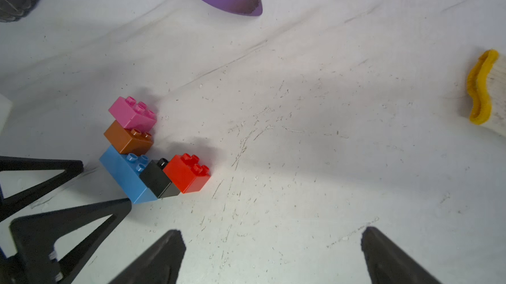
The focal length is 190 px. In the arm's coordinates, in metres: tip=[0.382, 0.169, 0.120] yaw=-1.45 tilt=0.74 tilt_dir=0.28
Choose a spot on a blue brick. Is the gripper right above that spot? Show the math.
Blue brick: at (125, 167)
Spot straight below the gripper: (285, 212)
Error right in the image ~ -0.157 m
Error up in the image ~ 0.040 m
Image right, in the arm's axes = (cos(yaw), sin(yaw)) = (cos(-1.45), sin(-1.45)) = (0.121, -0.993)
Image up, in the arm's axes = (-sin(yaw), cos(yaw)) = (0.993, 0.121)
Move = error right * image right + error up * image up = -0.157 * (0.121, -0.993) + 0.040 * (0.993, 0.121) = (0.021, 0.161) m
Target = tip + move = (0.382, 0.169) + (0.021, 0.161) = (0.403, 0.330) m
Distance to move = sqrt(0.021**2 + 0.161**2) = 0.162 m
Lined up (within 0.02 m)? 0.162 >= 0.02, so no
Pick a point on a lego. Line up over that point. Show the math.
Lego: at (190, 175)
Spot straight below the gripper: (285, 212)
Error right in the image ~ -0.087 m
Error up in the image ~ 0.033 m
Image right, in the arm's axes = (cos(yaw), sin(yaw)) = (cos(-1.45), sin(-1.45)) = (0.121, -0.993)
Image up, in the arm's axes = (-sin(yaw), cos(yaw)) = (0.993, 0.121)
Move = error right * image right + error up * image up = -0.087 * (0.121, -0.993) + 0.033 * (0.993, 0.121) = (0.022, 0.090) m
Target = tip + move = (0.382, 0.169) + (0.022, 0.090) = (0.404, 0.259) m
Distance to move = sqrt(0.022**2 + 0.090**2) = 0.093 m
Lined up to begin with (within 0.02 m)? 0.093 >= 0.02, so no
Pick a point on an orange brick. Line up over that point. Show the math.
Orange brick: at (129, 141)
Spot straight below the gripper: (285, 212)
Error right in the image ~ -0.157 m
Error up in the image ~ 0.064 m
Image right, in the arm's axes = (cos(yaw), sin(yaw)) = (cos(-1.45), sin(-1.45)) = (0.121, -0.993)
Image up, in the arm's axes = (-sin(yaw), cos(yaw)) = (0.993, 0.121)
Move = error right * image right + error up * image up = -0.157 * (0.121, -0.993) + 0.064 * (0.993, 0.121) = (0.045, 0.164) m
Target = tip + move = (0.382, 0.169) + (0.045, 0.164) = (0.427, 0.333) m
Distance to move = sqrt(0.045**2 + 0.164**2) = 0.170 m
Lined up to begin with (within 0.02 m)? 0.170 >= 0.02, so no
